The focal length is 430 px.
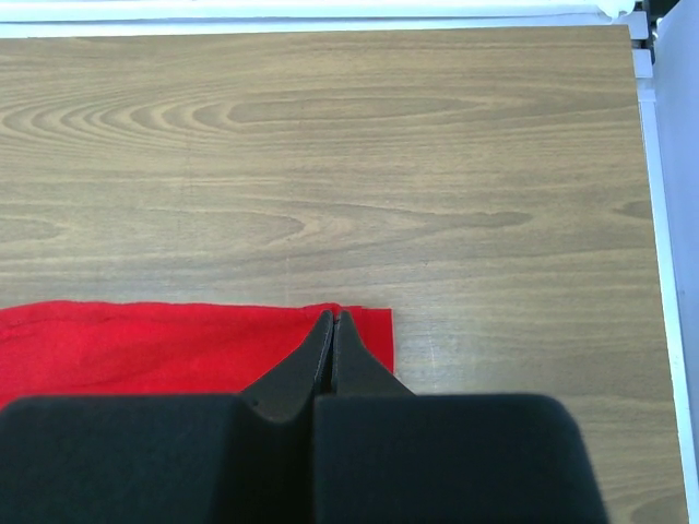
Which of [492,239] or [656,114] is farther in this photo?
[656,114]

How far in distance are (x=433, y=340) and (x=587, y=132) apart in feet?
0.526

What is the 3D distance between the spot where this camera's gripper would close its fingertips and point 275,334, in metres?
0.104

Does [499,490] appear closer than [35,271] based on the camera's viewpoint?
Yes

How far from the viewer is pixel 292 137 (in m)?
0.270

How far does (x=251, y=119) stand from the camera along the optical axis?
0.897 feet

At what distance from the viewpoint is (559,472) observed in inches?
1.18

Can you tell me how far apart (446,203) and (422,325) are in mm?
75

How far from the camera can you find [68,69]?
28.6 centimetres

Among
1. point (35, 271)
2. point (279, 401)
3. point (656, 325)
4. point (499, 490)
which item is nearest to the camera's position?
point (499, 490)

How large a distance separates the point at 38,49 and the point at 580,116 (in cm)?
36.1

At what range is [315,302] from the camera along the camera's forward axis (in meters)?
0.250

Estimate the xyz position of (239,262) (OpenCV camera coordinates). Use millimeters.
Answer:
(-67, -1, 256)

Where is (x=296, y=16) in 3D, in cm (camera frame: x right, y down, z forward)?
(-3.8, -16.8, 28.9)

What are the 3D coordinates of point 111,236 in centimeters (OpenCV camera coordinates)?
(-14.8, -1.7, 26.2)

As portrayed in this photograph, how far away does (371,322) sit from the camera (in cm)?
24.2

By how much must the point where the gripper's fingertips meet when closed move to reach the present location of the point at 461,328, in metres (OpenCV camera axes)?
(0.068, 0.017, 0.095)

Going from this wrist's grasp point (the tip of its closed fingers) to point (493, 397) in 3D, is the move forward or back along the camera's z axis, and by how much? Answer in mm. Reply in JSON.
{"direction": "back", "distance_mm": 115}

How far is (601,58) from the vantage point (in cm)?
27.1

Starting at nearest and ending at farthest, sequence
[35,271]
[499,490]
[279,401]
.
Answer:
[499,490], [279,401], [35,271]

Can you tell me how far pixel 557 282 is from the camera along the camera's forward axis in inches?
9.69

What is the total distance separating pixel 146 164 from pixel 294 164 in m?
0.095

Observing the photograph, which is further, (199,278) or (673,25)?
(673,25)

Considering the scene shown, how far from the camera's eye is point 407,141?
266 millimetres

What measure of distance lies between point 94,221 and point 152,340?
8.6cm

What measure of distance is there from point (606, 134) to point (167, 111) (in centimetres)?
27.8

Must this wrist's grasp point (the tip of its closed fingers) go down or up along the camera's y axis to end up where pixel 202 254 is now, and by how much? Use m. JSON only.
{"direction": "up", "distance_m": 0.025}
